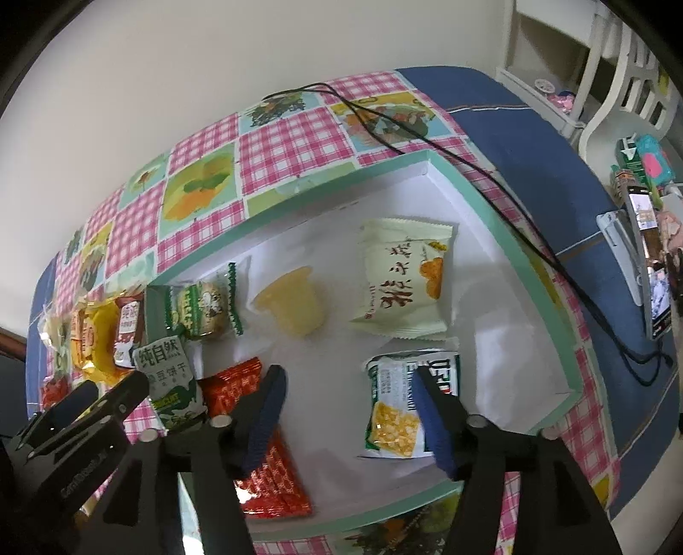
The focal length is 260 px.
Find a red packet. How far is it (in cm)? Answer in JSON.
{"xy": [233, 387], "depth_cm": 16.9}
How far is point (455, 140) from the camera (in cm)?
23.1
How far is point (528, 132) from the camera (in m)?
0.231
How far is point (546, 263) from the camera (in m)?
0.177
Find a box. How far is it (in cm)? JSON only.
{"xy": [498, 284], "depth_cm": 17.5}
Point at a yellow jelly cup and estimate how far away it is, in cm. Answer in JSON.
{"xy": [295, 305], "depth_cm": 16.5}
